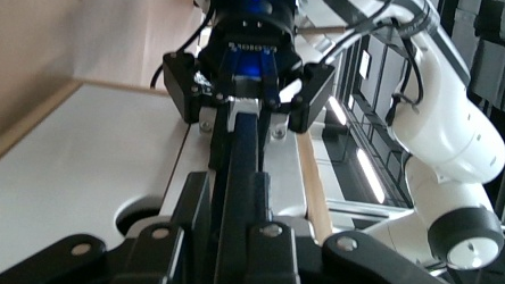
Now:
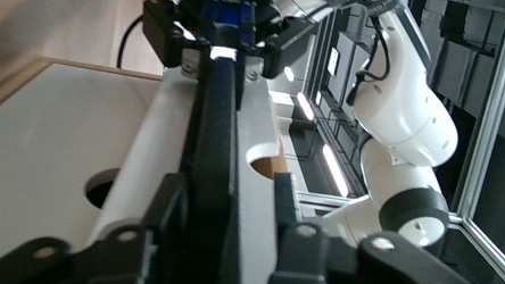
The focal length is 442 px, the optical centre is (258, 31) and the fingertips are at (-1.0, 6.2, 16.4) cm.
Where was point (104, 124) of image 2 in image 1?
[135, 149]
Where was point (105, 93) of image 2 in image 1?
[136, 116]
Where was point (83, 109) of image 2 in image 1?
[114, 133]
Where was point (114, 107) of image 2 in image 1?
[146, 131]
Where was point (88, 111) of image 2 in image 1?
[119, 136]
